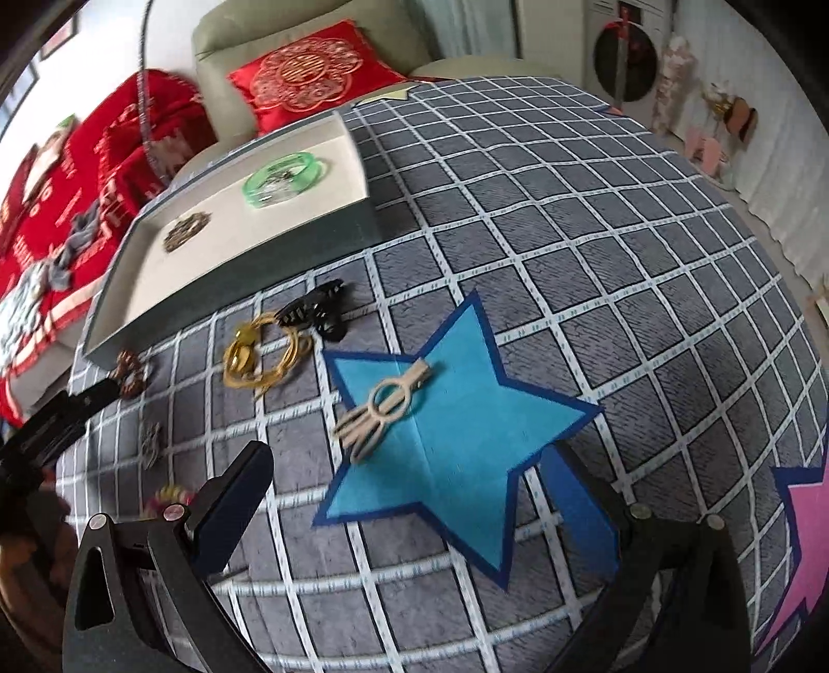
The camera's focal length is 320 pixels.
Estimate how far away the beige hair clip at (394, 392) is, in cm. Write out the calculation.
Actual span: about 5.5 cm
Edge pixels: (343, 449), (424, 360)
Span in pixels = sqrt((424 - 343)^2 + (449 - 360)^2) = 120 px
Distance from the camera = focal length * actual span / span in pixels = 320 * 5.5 / 120 = 14.7 cm
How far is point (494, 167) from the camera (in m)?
0.212
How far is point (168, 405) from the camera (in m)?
0.170
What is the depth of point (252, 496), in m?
0.087
